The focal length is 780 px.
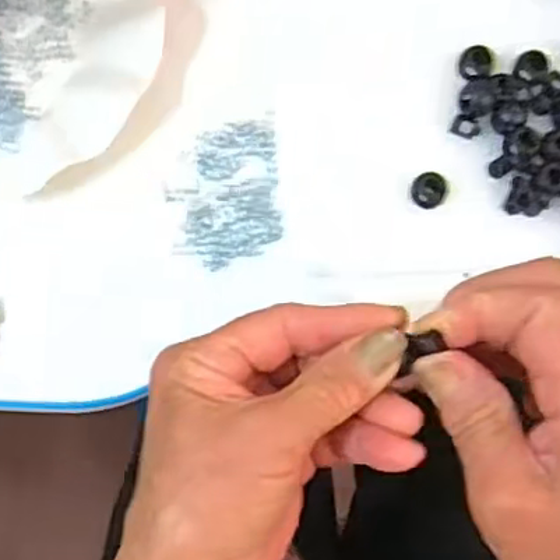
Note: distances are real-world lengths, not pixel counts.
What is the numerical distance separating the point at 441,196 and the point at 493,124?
48 mm

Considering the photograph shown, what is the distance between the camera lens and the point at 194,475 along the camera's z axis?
0.249 m

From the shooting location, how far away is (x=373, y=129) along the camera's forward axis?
1.391ft

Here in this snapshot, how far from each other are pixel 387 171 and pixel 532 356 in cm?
16.6

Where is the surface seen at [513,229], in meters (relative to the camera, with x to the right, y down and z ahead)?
(0.113, -0.023, 0.410)

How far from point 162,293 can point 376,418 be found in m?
0.145

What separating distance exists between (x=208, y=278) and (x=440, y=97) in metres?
0.152

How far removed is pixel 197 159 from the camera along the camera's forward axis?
16.09 inches

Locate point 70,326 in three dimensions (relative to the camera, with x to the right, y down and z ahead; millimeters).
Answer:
(-105, 23, 382)

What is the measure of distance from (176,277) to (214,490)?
0.164 m

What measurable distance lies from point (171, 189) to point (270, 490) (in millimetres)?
194

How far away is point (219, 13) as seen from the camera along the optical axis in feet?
1.426

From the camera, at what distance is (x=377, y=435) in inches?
11.36

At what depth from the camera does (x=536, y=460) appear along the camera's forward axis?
0.875 ft

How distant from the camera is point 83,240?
38.6 cm

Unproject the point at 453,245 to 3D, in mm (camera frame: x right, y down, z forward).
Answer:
(83, -15, 403)

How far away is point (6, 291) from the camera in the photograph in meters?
0.375

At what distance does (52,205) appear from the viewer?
15.12 inches
